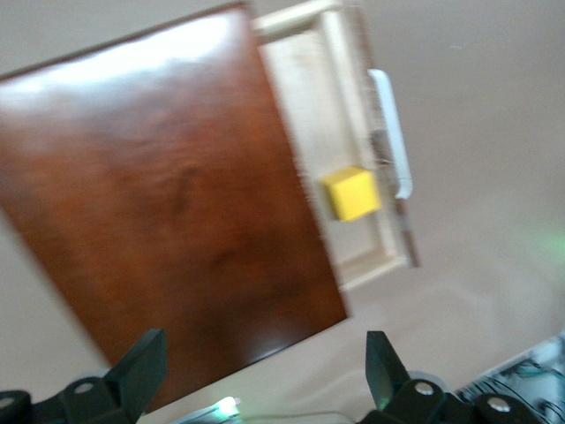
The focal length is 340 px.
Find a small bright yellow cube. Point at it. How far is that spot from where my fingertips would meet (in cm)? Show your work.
Where the fingertips would meet: at (263, 345), depth ≈ 16.4 cm
Small bright yellow cube: at (352, 193), depth ≈ 41.2 cm
Forward = object depth - fingertip depth = 41.2 - 16.4 = 24.8 cm
Right of the fingertips ≈ 9.1 cm
Down from the fingertips ≈ -8.9 cm
Total distance = √(forward² + right² + down²) = √(24.8² + 9.1² + (-8.9)²) = 27.9 cm
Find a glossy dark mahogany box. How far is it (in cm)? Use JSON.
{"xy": [168, 194], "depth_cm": 31.1}
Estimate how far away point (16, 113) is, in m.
0.265
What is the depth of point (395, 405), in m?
0.098
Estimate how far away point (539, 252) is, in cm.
75.7
